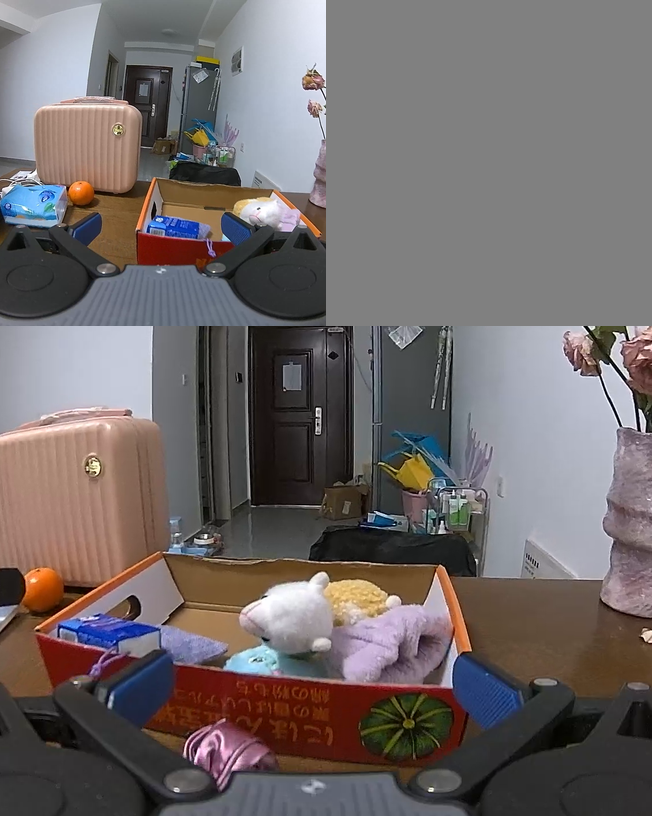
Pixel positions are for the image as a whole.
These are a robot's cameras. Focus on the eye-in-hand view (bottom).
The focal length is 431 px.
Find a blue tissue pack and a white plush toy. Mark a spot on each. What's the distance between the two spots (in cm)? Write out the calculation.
Blue tissue pack: pixel (106, 635), depth ≈ 28.5 cm
White plush toy: pixel (294, 619), depth ≈ 26.8 cm
Gap in the image plane ≈ 14.1 cm
Depth gap = 28.5 - 26.8 = 1.7 cm
Distance = √(gap in the image plane² + depth gap²) = √(14.1² + 1.7²) = 14.2 cm
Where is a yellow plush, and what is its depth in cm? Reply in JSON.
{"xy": [357, 596], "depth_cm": 33.7}
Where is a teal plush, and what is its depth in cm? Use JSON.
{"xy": [257, 661], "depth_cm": 32.1}
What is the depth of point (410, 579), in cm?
45.0
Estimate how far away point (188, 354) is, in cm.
303.6
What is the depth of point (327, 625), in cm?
27.5
